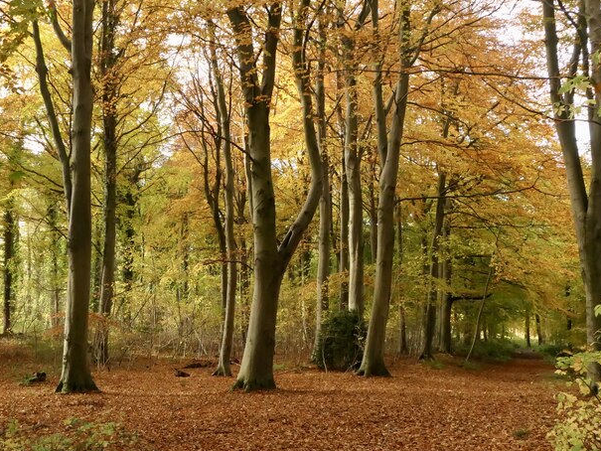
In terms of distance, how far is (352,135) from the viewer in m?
14.6

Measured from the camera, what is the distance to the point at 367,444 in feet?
20.2

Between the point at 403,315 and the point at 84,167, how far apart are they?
12.5 meters

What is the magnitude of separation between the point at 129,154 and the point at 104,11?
7295 mm

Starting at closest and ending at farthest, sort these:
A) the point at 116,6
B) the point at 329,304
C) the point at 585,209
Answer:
the point at 585,209, the point at 116,6, the point at 329,304

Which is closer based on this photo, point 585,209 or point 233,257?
point 585,209

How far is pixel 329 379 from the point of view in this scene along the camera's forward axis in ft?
38.9

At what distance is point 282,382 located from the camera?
11165mm

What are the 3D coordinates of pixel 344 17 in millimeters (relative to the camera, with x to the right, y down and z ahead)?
(894, -4425, 12388)

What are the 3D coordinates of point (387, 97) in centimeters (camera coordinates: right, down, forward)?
(216, -323, 1488)

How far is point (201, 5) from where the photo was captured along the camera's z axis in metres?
9.98

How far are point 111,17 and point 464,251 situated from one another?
41.9 ft

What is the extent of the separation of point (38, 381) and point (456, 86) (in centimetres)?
1164

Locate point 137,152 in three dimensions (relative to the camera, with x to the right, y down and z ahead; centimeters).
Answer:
(-531, -238, 1822)

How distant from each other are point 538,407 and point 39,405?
275 inches

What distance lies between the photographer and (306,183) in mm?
19851

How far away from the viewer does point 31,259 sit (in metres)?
25.3

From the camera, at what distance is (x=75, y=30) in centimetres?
946

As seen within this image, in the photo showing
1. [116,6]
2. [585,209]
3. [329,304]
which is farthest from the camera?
[329,304]

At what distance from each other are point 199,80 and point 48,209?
9357 millimetres

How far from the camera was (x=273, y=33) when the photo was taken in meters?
9.23

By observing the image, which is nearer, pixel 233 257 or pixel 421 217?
pixel 233 257
